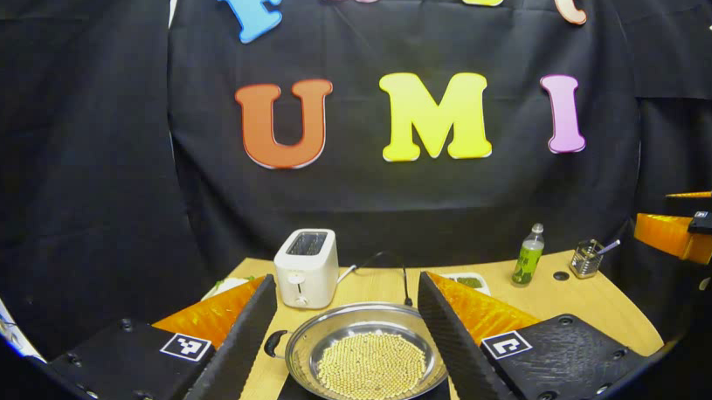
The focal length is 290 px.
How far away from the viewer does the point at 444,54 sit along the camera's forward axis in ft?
2.305

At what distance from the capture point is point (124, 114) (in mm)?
588

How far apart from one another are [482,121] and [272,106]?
652mm

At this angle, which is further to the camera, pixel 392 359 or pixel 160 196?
pixel 160 196

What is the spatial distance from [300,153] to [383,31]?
499mm

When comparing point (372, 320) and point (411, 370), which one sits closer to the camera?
point (411, 370)

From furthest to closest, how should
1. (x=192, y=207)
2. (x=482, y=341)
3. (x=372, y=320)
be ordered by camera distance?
(x=192, y=207) > (x=372, y=320) > (x=482, y=341)

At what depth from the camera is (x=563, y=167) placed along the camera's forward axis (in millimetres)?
773

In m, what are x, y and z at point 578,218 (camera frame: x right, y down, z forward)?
(0.831, 0.118, 0.806)

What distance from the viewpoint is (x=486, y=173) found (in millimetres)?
805

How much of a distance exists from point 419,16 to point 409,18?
1.42 inches

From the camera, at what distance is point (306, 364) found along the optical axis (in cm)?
39.6

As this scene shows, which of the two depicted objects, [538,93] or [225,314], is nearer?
[225,314]

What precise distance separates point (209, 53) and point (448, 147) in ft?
2.859

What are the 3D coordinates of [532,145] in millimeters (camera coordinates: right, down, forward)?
(578, -181, 766)

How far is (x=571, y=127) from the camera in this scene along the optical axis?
730mm

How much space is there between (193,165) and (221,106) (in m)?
0.249

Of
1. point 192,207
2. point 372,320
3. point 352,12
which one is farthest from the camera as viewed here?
point 192,207

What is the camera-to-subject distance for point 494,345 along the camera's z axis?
0.074m

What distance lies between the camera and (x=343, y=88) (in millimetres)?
757

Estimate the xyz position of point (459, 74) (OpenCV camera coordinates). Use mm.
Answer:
(319, -418, 720)

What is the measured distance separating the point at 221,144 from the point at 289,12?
542mm

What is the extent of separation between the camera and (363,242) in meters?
0.889
